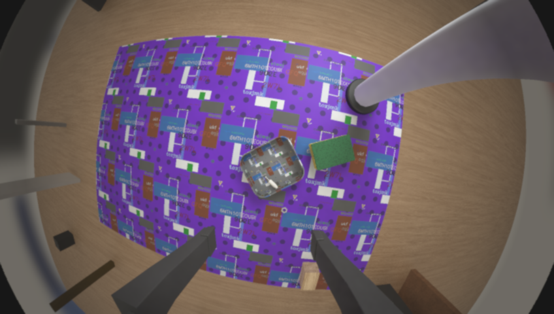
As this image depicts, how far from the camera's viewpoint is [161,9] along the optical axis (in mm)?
1049

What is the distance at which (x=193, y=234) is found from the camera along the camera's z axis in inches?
17.36

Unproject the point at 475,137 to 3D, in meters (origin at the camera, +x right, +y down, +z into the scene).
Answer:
(1.988, -0.193, 1.066)

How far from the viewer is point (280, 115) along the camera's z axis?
1.378 feet

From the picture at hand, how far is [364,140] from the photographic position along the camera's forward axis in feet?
1.377

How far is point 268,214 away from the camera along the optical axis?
1.422ft

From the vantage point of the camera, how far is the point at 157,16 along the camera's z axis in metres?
1.054

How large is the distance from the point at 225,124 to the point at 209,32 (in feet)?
3.639

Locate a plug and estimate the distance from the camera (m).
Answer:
(272, 182), 0.417 m

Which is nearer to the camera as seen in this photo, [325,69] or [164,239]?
[325,69]

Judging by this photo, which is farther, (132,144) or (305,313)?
(305,313)

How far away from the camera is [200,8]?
3.446 ft

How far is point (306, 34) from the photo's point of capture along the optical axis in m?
1.058

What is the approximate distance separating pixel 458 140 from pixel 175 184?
2.007 meters

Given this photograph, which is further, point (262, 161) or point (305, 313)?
point (305, 313)

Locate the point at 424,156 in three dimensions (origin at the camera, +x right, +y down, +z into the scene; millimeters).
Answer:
(1128, -2, 1090)

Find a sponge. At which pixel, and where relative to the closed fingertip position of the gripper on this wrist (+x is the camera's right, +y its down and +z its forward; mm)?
(332, 152), offset (132, -81, 242)

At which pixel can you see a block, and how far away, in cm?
[309, 276], 39.2 cm

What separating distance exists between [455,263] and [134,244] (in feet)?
11.023

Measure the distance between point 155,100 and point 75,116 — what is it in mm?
2037
